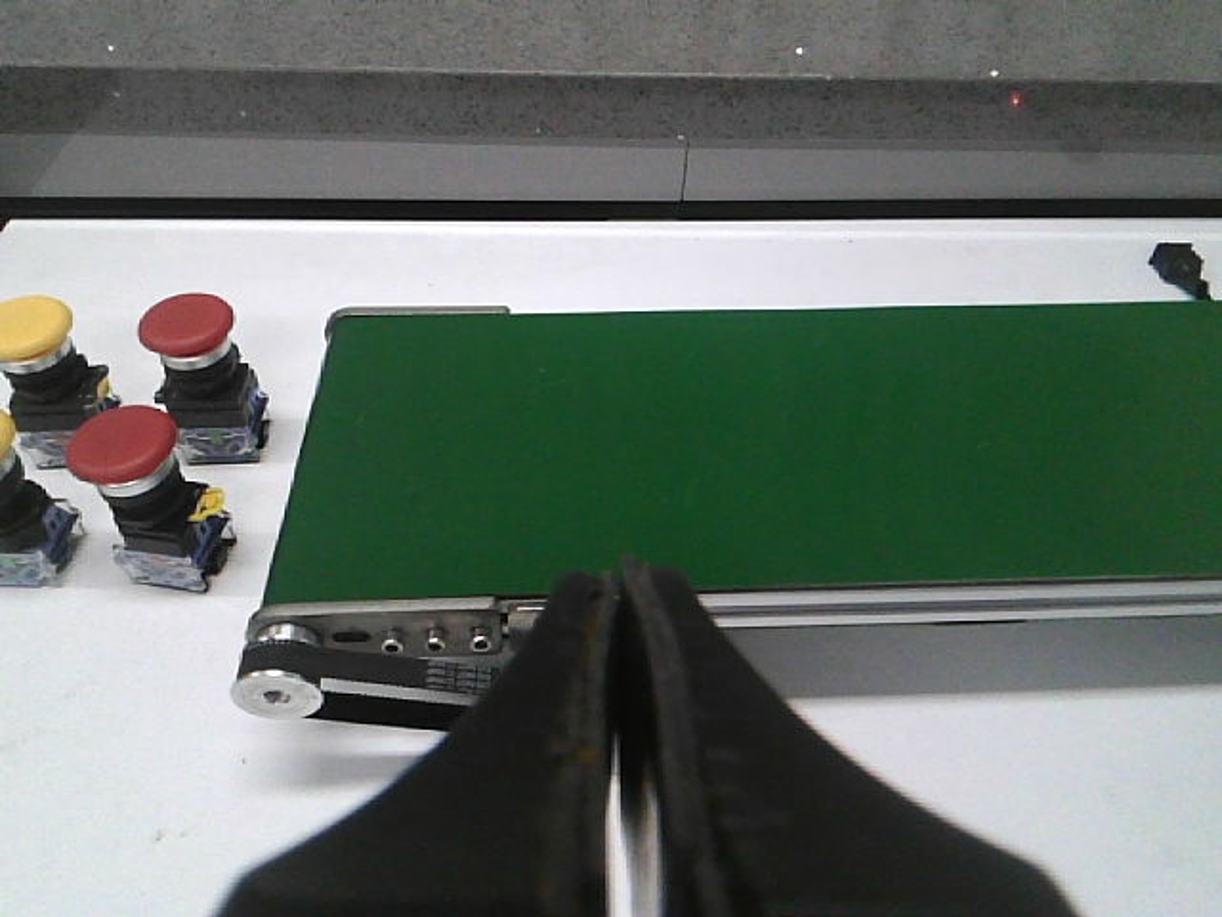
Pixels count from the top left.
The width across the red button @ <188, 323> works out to 36 millimeters.
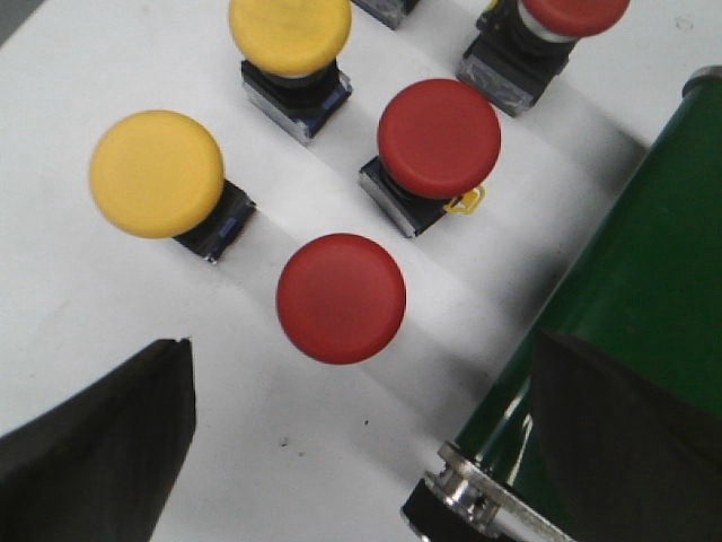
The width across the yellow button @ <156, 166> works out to 37 millimeters.
